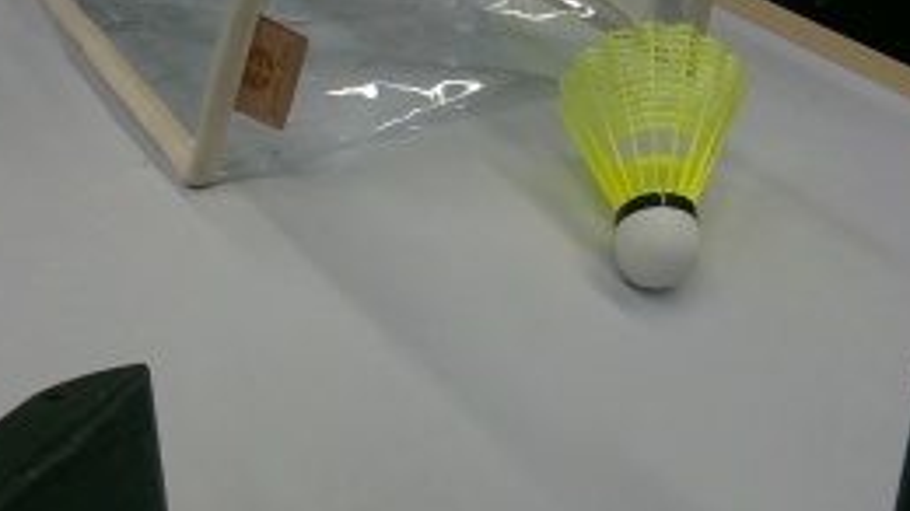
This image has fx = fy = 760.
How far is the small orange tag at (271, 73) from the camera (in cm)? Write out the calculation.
True size ≈ 3.0 cm
Opposite edges: (259, 120), (285, 25)
Apparent size = √((285 - 259)² + (120 - 25)²) = 98 px
Distance = focal length · true size / apparent size = 760 · 3.0 / 98 = 23.3 cm
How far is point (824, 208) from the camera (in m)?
0.290
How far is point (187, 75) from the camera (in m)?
0.302
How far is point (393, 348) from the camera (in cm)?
21.4
